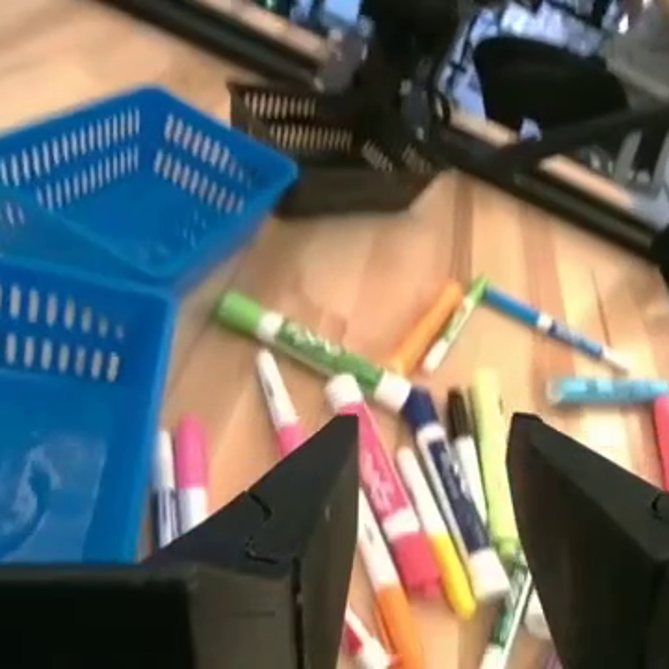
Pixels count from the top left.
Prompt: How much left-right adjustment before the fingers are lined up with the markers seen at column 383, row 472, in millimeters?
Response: 10 mm left

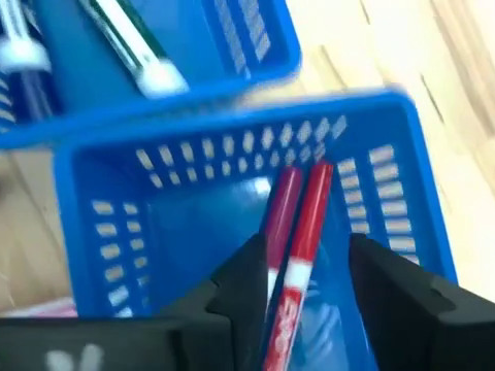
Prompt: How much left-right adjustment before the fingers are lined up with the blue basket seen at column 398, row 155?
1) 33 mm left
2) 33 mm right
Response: 2

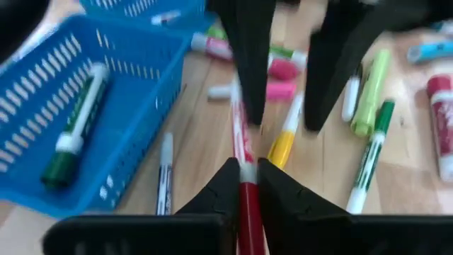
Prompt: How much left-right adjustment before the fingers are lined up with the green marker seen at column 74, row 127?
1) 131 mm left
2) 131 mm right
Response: 1

